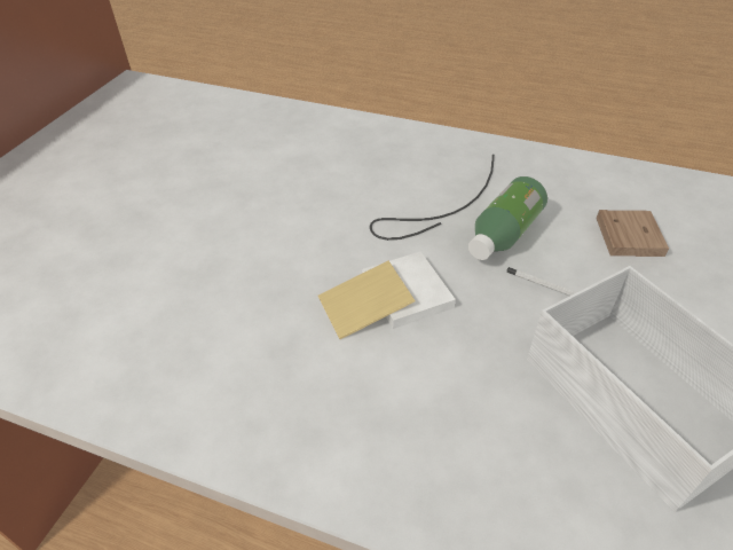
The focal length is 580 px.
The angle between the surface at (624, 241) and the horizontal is 1°.
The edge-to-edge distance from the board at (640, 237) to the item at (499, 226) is 75 mm.
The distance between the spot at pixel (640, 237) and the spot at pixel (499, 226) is 196 mm.
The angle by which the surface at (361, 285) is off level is 14°.
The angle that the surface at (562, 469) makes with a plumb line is 90°.
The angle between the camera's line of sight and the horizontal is 45°.
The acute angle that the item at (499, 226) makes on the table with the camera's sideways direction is 53°.
